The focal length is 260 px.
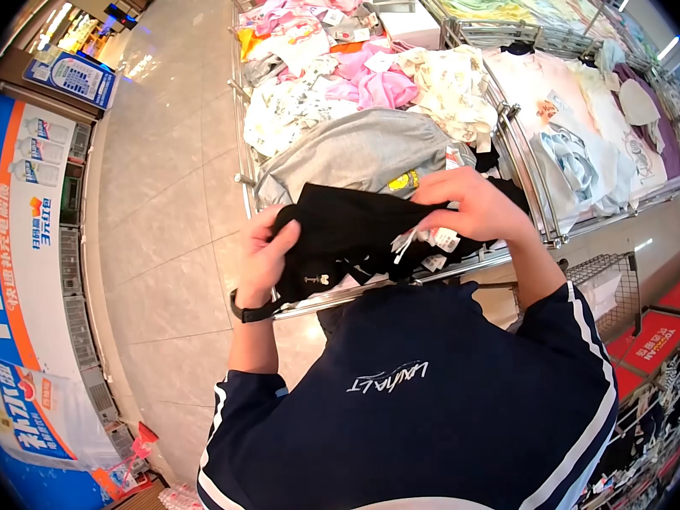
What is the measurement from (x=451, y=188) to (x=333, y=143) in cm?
40.5

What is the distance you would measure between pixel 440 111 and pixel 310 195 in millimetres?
501

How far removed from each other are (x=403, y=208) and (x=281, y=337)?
1.548 m

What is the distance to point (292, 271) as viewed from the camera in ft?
2.335

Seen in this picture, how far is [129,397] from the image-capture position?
195.1 cm

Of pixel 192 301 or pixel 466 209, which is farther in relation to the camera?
pixel 192 301

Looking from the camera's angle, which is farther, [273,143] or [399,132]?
[273,143]

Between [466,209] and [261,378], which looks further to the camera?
[261,378]

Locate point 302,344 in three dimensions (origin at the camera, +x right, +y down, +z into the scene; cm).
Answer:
(-23.5, 54.9, 153.1)

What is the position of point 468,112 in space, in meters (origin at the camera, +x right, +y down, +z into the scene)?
(0.310, -0.351, 0.513)

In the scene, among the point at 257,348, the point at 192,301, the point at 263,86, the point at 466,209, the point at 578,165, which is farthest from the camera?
the point at 192,301

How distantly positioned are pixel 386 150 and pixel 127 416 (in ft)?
12.348

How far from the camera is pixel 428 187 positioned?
262mm

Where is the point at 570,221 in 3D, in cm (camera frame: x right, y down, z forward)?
(67.4, -10.4, 53.8)

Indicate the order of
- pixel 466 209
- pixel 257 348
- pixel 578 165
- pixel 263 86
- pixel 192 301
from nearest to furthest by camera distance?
1. pixel 466 209
2. pixel 257 348
3. pixel 578 165
4. pixel 263 86
5. pixel 192 301

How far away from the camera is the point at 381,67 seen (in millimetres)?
618

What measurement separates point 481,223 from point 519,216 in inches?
2.16

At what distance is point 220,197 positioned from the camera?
166.4 centimetres

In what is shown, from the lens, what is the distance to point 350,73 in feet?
1.980

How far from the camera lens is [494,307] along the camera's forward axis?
4.844ft

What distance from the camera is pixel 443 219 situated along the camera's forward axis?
270 mm

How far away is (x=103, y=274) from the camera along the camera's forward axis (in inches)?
88.80

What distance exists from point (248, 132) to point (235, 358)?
0.632m
